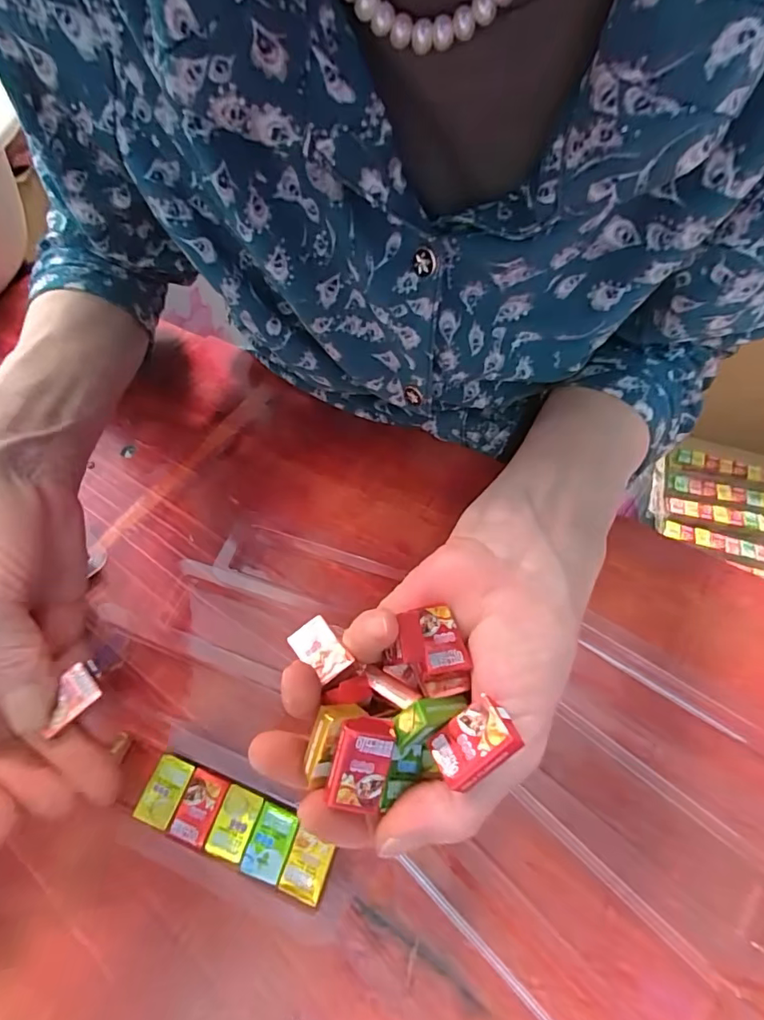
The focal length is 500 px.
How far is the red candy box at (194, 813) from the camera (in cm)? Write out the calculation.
Endpoints: (212, 773), (182, 843)
Physical size ≈ 3.2 cm
Apparent size = √((212 - 182)² + (843 - 773)²) = 76 px
Distance = focal length × physical size / apparent size = 500 × 3.2 / 76 = 21.1 cm
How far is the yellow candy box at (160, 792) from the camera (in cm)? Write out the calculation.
Endpoints: (180, 758), (147, 825)
Physical size ≈ 3.2 cm
Apparent size = √((180 - 147)² + (825 - 758)²) = 75 px
Distance = focal length × physical size / apparent size = 500 × 3.2 / 75 = 21.3 cm
